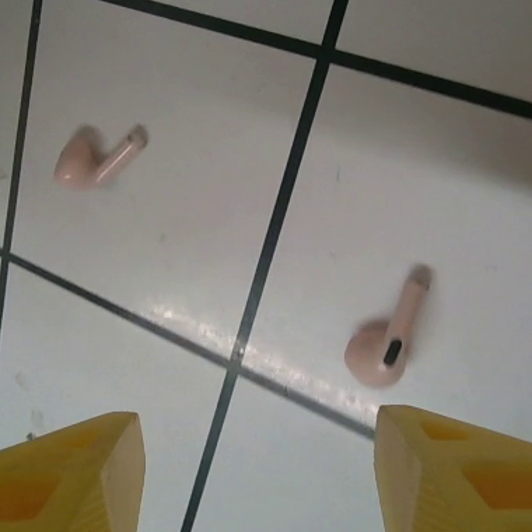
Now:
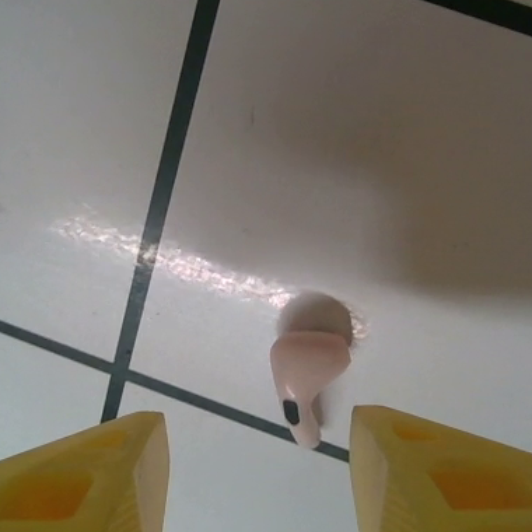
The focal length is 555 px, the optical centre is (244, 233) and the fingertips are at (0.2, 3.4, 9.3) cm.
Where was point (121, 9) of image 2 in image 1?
[256, 107]
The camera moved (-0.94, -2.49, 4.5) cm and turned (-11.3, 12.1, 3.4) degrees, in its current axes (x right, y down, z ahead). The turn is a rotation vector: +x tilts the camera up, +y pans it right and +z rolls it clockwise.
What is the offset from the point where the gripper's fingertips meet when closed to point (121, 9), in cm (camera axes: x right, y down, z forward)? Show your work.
Same point in image 1: (256, 107)
Lens distortion: small
Without the rotation = (256, 107) rotated by (11.3, -12.1, -3.4) degrees = (122, -16)
Parallax in y = -16 − 9 = -25 px
Pixels from centre = -16 − 233 = -249 px
Depth = (focal length × move down − pixels from centre × move ahead) ÷ parallax = (555 × (-2.49) − (-249) × 4.5) ÷ (-25) = (-1381.95 − (-1120.5)) ÷ (-25) = -261.45 ÷ (-25) = 10.5 cm
Right of the camera = (x − centre x) × depth ÷ focal length = (121 − 244) × 10.5 ÷ 555 = -2.3 cm
Down from the camera = (y − centre y) × depth ÷ focal length = (9 − 233) × 10.5 ÷ 555 = -4.2 cm
From the fingertips = (right, down, depth) − fingertips = (-2.3, -4.2, 10.5) − (0.2, 3.4, 9.3) = (-2.5, -7.6, 1.2) cm
Between the fingers? no
